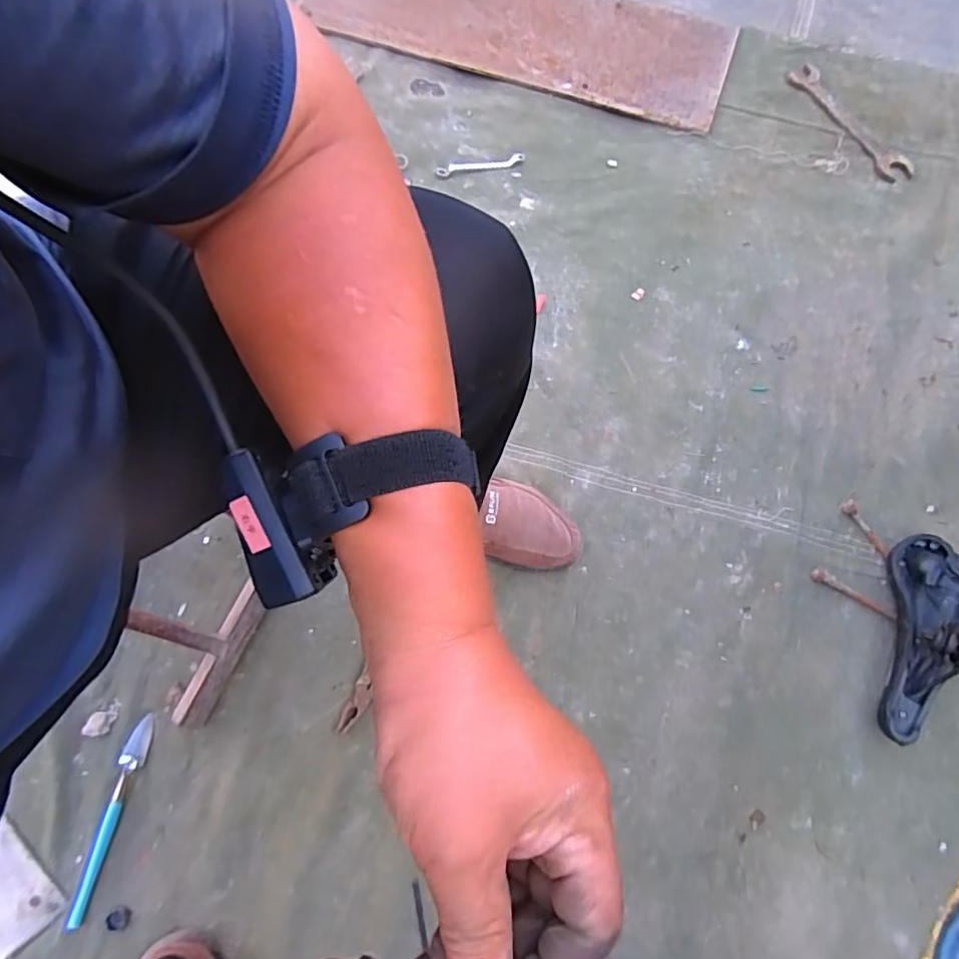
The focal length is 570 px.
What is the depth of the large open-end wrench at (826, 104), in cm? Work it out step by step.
Opposite edges: (793, 70), (905, 179)
Physical span across the line of sight ~ 25.6 cm
Span in pixels = sqrt((905 - 793)**2 + (179 - 70)**2) = 156 px
Distance = focal length * physical span / span in pixels = 570 * 25.6 / 156 = 93.5 cm
